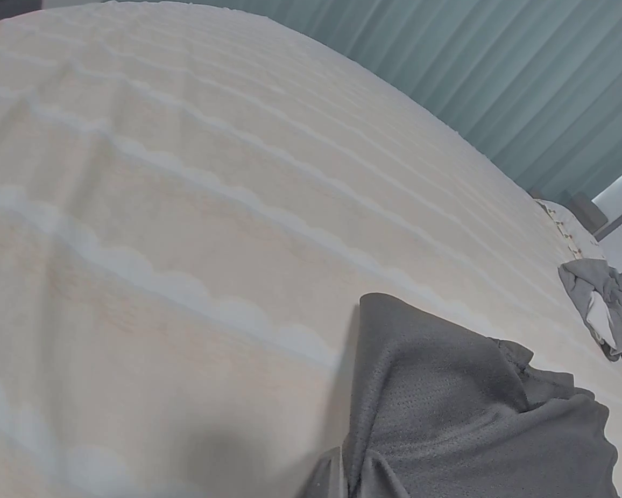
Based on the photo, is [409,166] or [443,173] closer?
[409,166]

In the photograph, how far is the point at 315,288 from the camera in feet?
0.477

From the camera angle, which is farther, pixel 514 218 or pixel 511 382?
pixel 514 218

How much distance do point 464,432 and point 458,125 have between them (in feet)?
5.321

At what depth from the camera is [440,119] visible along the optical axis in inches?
53.74

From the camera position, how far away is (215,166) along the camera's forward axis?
0.598 ft

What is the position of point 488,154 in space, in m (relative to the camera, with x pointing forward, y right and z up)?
(1.389, 0.967, 0.575)

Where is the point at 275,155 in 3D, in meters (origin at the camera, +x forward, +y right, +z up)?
(0.222, -0.028, 0.073)

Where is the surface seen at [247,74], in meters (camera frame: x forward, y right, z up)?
(0.341, -0.084, 0.226)

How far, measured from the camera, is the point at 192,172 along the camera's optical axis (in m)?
0.169

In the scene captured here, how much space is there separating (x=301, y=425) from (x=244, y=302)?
0.058m

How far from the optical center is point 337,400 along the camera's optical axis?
10.6 cm

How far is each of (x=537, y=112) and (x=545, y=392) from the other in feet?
5.437

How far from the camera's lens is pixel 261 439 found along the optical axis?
0.084m

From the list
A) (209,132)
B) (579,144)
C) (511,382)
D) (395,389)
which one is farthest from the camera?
(579,144)

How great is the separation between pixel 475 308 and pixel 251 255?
0.598ft

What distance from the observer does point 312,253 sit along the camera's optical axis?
0.163m

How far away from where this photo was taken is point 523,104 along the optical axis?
3.833 feet

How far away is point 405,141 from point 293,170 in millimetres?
312

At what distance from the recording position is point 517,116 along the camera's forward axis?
1214mm

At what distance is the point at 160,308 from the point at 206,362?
0.096 feet

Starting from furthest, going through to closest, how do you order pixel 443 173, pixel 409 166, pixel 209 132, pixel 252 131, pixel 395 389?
pixel 443 173, pixel 409 166, pixel 252 131, pixel 209 132, pixel 395 389

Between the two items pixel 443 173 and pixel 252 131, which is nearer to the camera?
pixel 252 131
